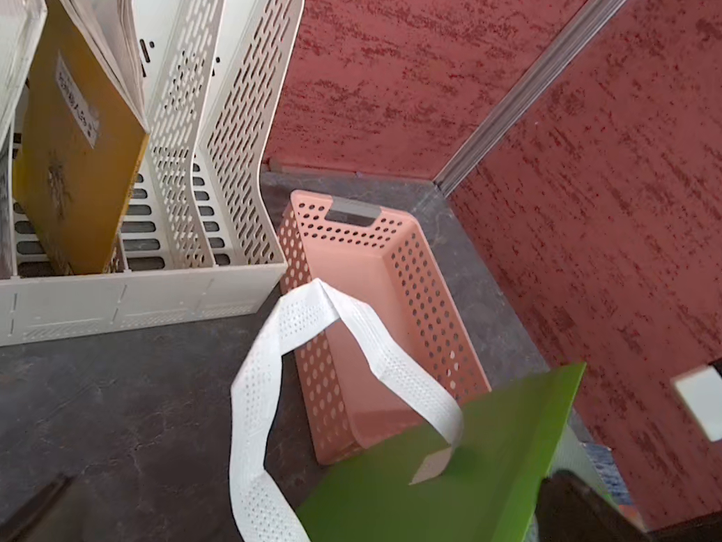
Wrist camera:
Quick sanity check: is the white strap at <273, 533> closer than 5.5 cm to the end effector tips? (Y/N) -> N
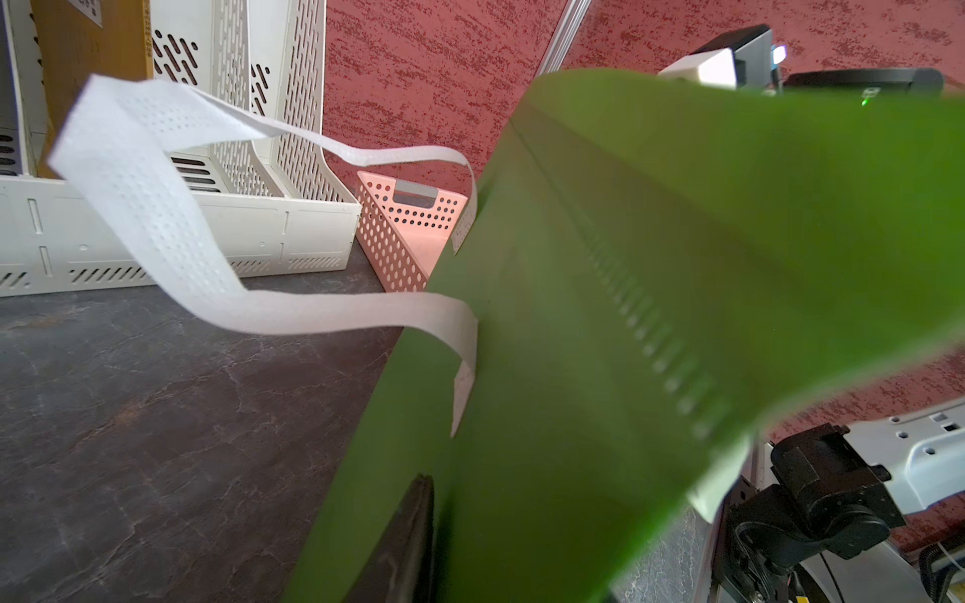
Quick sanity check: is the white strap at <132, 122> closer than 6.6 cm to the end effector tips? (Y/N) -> N
